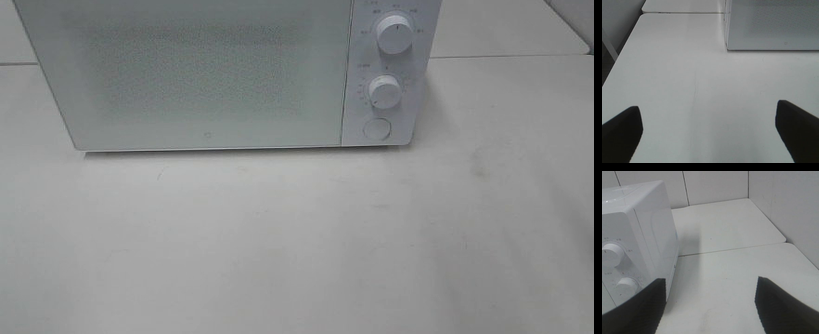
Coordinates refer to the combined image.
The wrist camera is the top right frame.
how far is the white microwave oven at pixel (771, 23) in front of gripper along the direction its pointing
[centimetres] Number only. 37.2
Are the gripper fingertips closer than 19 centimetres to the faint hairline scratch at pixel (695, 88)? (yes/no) no
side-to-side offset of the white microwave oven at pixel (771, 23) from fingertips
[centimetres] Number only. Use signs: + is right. +17.3
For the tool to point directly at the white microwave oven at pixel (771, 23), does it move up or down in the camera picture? up
